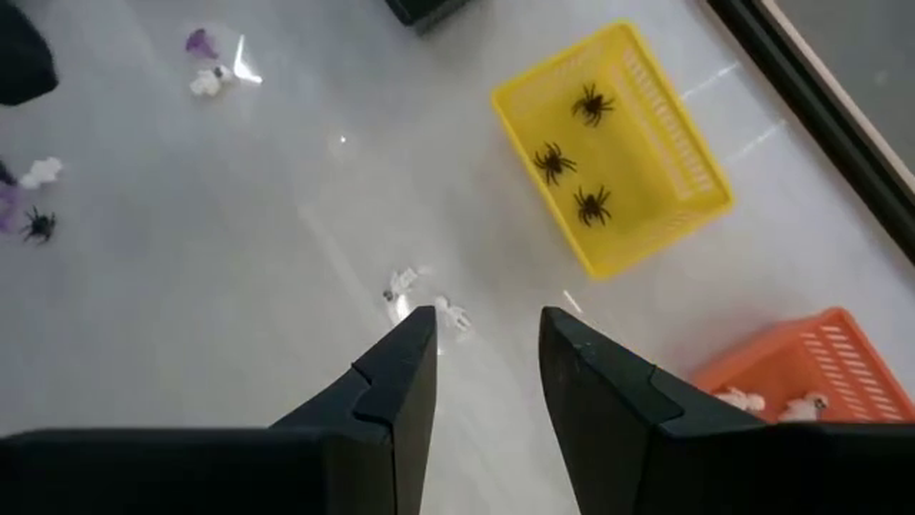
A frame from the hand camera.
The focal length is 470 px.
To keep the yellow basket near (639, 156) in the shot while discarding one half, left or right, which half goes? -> left
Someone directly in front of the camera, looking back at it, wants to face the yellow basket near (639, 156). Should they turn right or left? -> left
